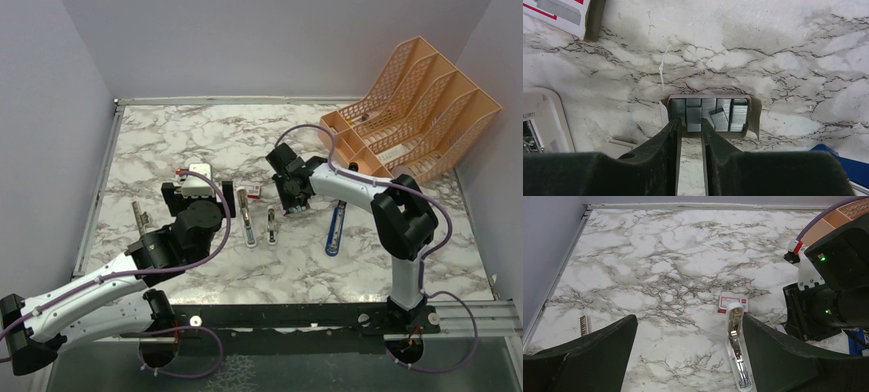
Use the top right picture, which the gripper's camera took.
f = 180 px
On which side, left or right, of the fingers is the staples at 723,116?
Right for the staples at 723,116.

